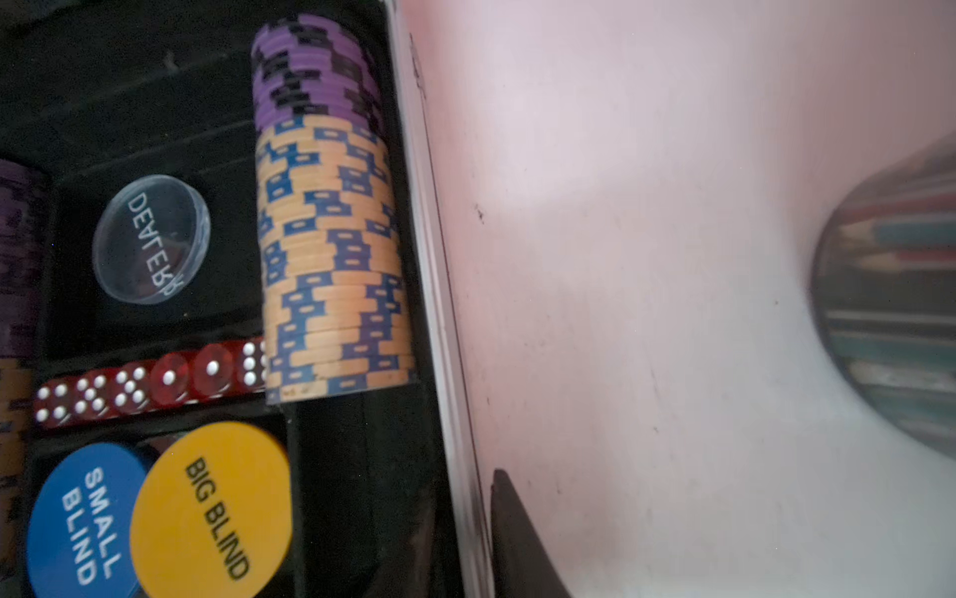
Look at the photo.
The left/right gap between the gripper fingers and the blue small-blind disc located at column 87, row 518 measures 0.123 m to the left.
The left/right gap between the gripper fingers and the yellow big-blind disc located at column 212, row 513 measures 0.075 m to the left.
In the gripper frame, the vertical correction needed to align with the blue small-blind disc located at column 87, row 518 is 0.020 m down.
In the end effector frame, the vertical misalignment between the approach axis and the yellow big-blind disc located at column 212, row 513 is 0.010 m down.
